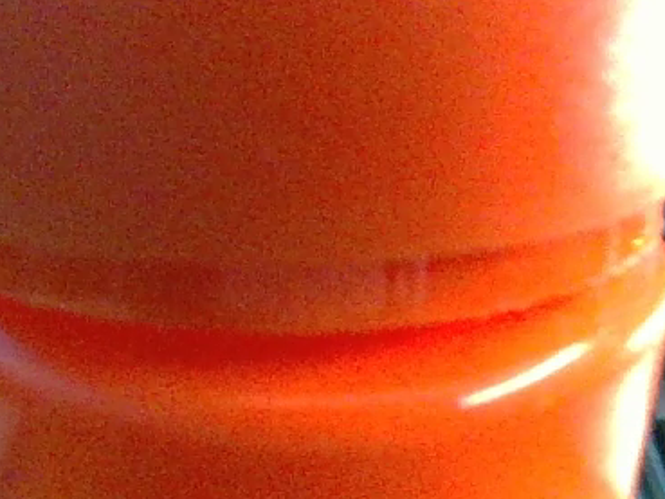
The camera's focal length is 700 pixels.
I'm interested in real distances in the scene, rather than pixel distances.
As the crow flies, the spot at pixel (498, 181) to the spot at pixel (11, 247) is 31 mm.
The distance from the camera to the spot at pixel (592, 195) is 47 mm.
The distance from the camera to the spot at pixel (395, 188) is 41 mm.
As the crow flies, the spot at pixel (343, 402) to the spot at pixel (516, 299) is 14 mm.
A straight line from the spot at pixel (592, 195) to the spot at pixel (406, 366) would be 17 mm long.
The distance from the camera to the spot at pixel (11, 247) comes out to 45 mm.
In camera coordinates, the spot at pixel (343, 402) has a depth of 42 mm.
